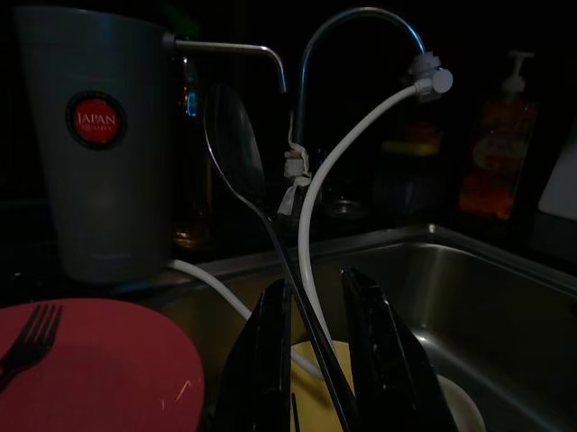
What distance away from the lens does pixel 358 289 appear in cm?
9.8

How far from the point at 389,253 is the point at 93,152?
16.24 inches

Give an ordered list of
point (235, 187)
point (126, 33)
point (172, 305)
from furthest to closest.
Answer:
point (172, 305) > point (126, 33) > point (235, 187)

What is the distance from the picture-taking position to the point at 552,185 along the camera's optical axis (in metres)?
0.676

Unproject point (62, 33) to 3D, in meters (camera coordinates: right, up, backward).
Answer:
(-0.170, 0.135, -0.270)

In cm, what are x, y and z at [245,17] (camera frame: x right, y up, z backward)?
(-6.1, 25.9, -47.6)

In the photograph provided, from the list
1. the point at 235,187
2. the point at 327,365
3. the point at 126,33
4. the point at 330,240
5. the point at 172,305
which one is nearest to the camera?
the point at 327,365

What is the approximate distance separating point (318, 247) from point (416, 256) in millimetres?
169

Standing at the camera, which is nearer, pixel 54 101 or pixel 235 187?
pixel 235 187

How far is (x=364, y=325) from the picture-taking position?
0.085 metres

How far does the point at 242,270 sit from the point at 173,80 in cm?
22.4

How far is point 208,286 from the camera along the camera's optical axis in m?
0.415

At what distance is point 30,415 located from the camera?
0.660ft

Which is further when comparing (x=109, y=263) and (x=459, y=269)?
(x=459, y=269)

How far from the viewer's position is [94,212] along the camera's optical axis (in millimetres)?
319

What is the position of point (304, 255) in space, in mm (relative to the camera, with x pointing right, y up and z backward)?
(12, -38, -345)

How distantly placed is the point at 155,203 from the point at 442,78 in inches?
14.14

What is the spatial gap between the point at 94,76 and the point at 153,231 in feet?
0.484

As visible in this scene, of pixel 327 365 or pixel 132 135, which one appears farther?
pixel 132 135

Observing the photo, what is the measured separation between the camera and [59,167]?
0.306 meters

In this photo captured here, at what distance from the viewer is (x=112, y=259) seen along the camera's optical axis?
33.7cm

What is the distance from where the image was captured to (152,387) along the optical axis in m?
0.223

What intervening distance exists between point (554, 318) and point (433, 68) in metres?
0.354
